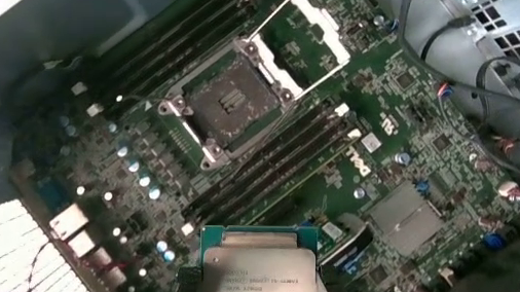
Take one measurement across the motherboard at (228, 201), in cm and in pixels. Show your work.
Real size: about 29.1 cm
Endpoints: (114, 283), (416, 68)
Apparent size = sqrt((416 - 114)^2 + (283 - 68)^2) = 371 px
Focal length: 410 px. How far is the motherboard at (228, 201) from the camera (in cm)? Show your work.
Distance = focal length * real size / apparent size = 410 * 29.1 / 371 = 32.2 cm
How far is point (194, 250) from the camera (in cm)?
32.0
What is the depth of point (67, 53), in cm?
28.8
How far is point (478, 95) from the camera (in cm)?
34.4
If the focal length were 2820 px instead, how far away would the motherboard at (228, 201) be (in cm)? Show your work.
Distance = focal length * real size / apparent size = 2820 * 29.1 / 371 = 221.2 cm
